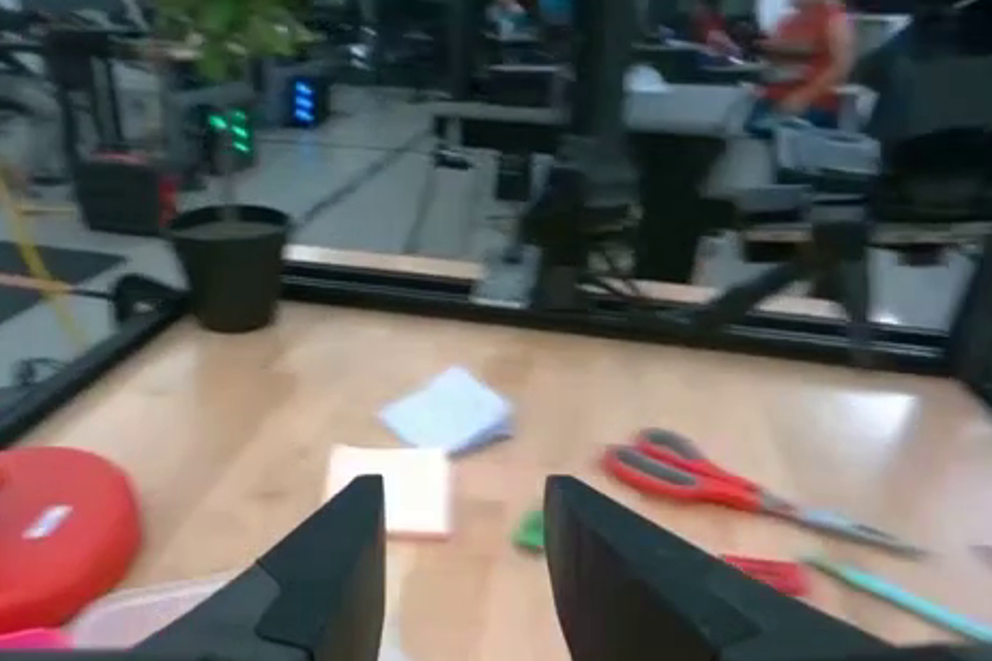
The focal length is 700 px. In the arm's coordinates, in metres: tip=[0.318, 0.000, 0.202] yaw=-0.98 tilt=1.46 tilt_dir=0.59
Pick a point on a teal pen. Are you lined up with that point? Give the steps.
Teal pen: pixel (859, 578)
Where the gripper would land if lowered vertically: below the picture
Offset right in the picture ≈ 0.252 m
Offset up in the picture ≈ 0.212 m
Picture right, in the arm's axes = (cos(yaw), sin(yaw)) = (cos(-0.98), sin(-0.98)) = (0.557, -0.830)
Picture up, in the arm's axes = (-sin(yaw), cos(yaw)) = (0.830, 0.557)
Move = offset right · picture right + offset up · picture up = 0.252 · (0.557, -0.830) + 0.212 · (0.830, 0.557) = (0.316, -0.091) m
Goal = tip + move = (0.318, 0.000) + (0.316, -0.091) = (0.634, -0.091) m
Length of the move = √(0.316² + (-0.091)²) = 0.329 m
Lined up (within 0.02 m)? 0.329 ≥ 0.02, so no
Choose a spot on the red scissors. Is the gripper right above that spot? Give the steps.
Red scissors: pixel (664, 466)
Where the gripper would land if lowered vertically: below the picture
Offset right in the picture ≈ 0.171 m
Offset up in the picture ≈ 0.309 m
Picture right, in the arm's axes = (cos(yaw), sin(yaw)) = (cos(-0.98), sin(-0.98)) = (0.557, -0.830)
Picture up, in the arm's axes = (-sin(yaw), cos(yaw)) = (0.830, 0.557)
Move = offset right · picture right + offset up · picture up = 0.171 · (0.557, -0.830) + 0.309 · (0.830, 0.557) = (0.352, 0.030) m
Goal = tip + move = (0.318, 0.000) + (0.352, 0.030) = (0.670, 0.030) m
Length of the move = √(0.352² + 0.030²) = 0.353 m
Lined up (within 0.02 m)? 0.353 ≥ 0.02, so no
